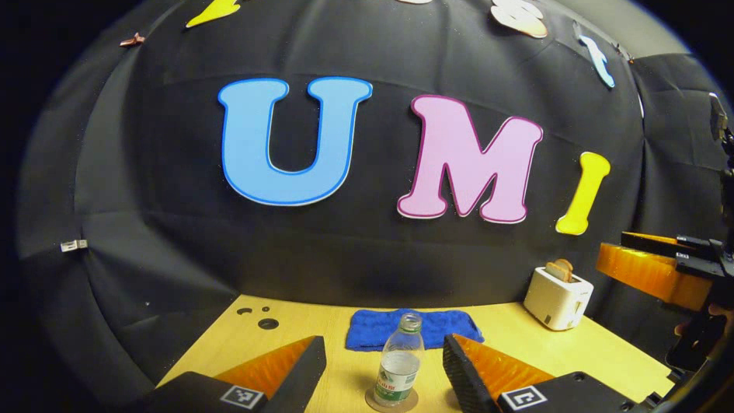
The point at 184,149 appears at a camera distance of 0.478 m.
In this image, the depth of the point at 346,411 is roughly 0.270 m.
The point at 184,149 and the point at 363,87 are 0.450 m apart.
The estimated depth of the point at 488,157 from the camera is 0.513 m.
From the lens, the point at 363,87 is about 0.462 m away.
